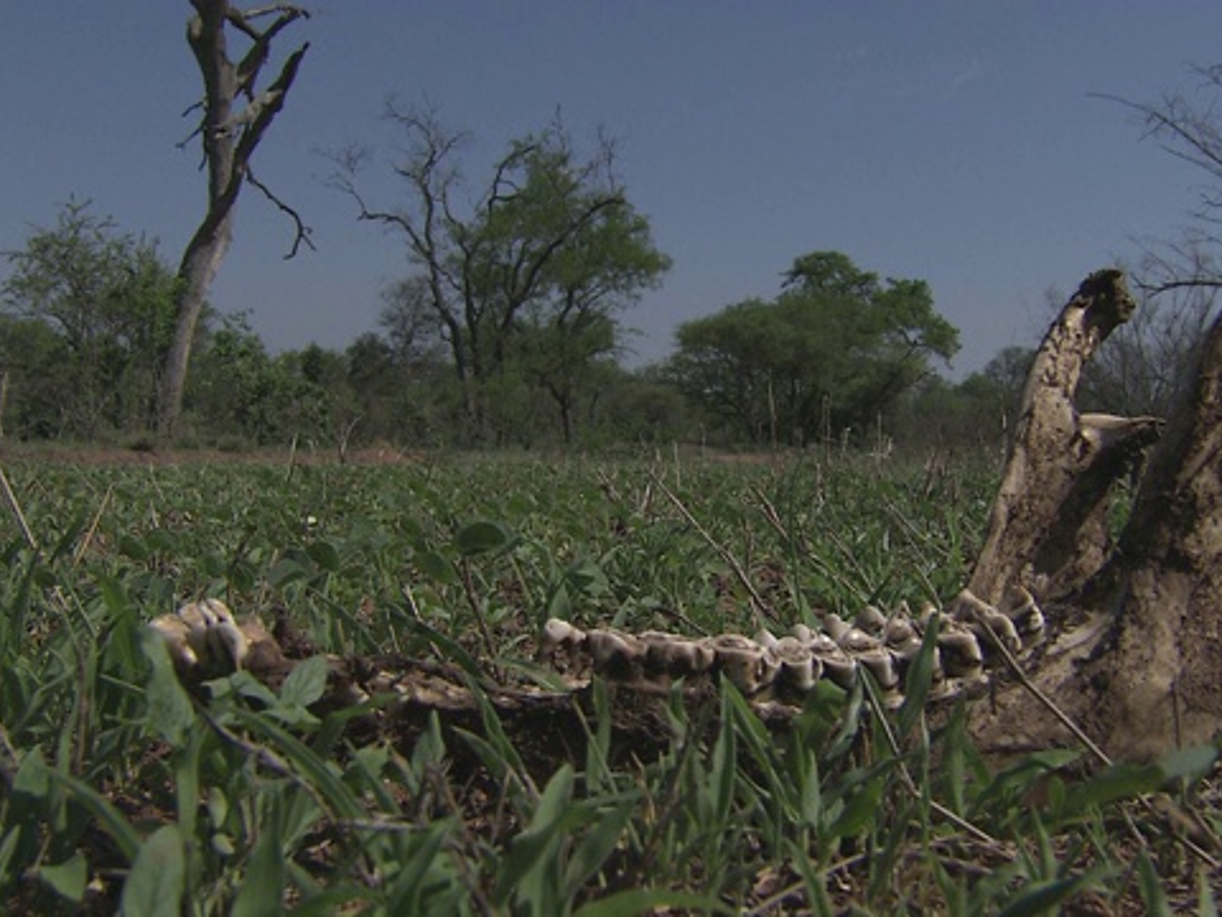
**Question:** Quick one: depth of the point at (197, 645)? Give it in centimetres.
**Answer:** 41.0 centimetres

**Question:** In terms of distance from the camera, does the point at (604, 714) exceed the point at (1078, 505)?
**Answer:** no

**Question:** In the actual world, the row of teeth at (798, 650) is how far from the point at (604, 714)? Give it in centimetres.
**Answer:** 6.7 centimetres

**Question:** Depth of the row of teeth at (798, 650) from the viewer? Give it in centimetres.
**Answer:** 45.8 centimetres

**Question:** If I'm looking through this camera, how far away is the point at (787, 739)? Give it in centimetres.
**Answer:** 44.7 centimetres

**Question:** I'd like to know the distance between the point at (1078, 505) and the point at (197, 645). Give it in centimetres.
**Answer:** 33.7 centimetres

